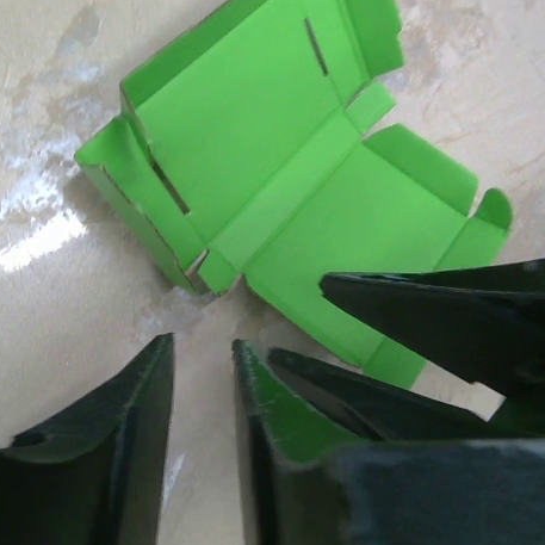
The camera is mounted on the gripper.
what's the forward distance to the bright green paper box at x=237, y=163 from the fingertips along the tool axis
0.124 metres.
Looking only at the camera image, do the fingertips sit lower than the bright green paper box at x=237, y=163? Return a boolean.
True.
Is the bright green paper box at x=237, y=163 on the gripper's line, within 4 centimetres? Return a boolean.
True
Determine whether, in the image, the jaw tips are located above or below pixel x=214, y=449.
Above.
